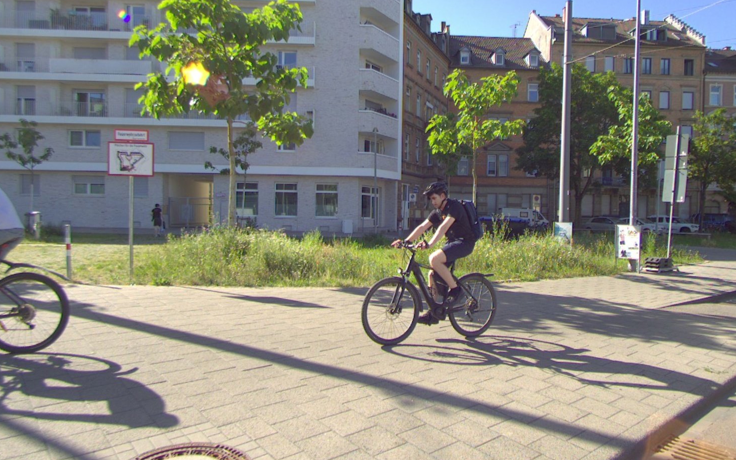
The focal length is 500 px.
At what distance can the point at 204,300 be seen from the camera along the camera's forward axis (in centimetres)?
721

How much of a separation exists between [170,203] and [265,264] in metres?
28.9

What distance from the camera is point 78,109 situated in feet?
109

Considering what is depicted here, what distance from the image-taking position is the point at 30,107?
109 ft

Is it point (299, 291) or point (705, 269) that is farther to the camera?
point (705, 269)

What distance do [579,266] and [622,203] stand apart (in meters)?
42.7

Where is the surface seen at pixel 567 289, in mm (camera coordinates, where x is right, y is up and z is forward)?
(3822, -1097, 9454)

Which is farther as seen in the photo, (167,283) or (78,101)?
(78,101)

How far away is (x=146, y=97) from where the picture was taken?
32.9 ft

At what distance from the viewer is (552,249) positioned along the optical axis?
13.2 m

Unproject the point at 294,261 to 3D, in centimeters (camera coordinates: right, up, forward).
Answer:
(-153, -62, 1039)

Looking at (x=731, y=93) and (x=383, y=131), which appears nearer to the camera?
(x=383, y=131)

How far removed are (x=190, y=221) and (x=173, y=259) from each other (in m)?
31.4

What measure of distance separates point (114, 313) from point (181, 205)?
31178 millimetres

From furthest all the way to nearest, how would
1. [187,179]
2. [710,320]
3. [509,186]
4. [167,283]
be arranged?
[509,186], [187,179], [167,283], [710,320]

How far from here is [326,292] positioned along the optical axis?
8212 mm

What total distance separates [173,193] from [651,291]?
110 ft

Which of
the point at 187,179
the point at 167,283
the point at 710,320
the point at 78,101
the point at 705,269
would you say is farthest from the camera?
the point at 187,179

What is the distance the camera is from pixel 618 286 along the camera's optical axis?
10.2m

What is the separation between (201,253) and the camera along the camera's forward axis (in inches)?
362

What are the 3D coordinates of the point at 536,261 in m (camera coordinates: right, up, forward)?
(3.93, -0.71, 11.52)

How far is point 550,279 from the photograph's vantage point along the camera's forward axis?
1063 centimetres

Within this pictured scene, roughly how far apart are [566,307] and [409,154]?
33035 millimetres
